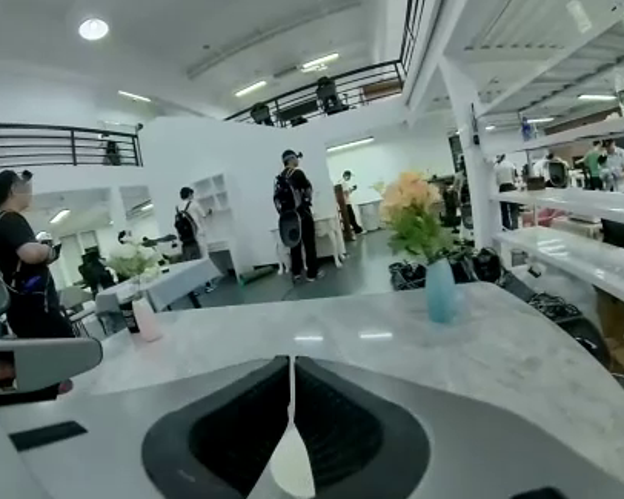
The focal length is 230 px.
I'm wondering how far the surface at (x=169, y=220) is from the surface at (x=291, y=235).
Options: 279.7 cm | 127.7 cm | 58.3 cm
279.7 cm
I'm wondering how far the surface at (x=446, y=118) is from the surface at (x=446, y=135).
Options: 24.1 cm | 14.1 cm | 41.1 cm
41.1 cm
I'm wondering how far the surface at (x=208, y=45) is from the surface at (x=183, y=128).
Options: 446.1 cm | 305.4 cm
305.4 cm
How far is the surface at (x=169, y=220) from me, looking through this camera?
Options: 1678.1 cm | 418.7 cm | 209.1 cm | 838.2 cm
418.7 cm
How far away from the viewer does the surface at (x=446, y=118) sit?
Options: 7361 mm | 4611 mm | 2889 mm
4611 mm
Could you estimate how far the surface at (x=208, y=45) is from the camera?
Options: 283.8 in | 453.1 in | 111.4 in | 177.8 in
177.8 in
